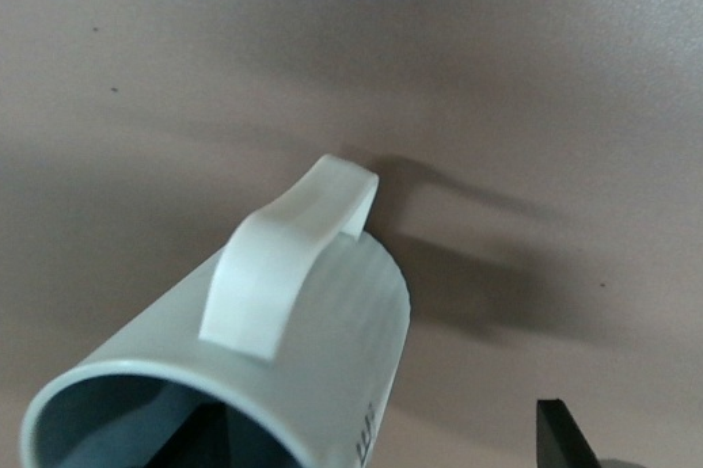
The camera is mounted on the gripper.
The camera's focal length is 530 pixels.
the cup at [307, 324] L/R = left
the cup at [307, 324] height off gripper centerline, wrist view (millimetres) = 34 up
depth reading for the cup at [307, 324] (millimetres) = 140
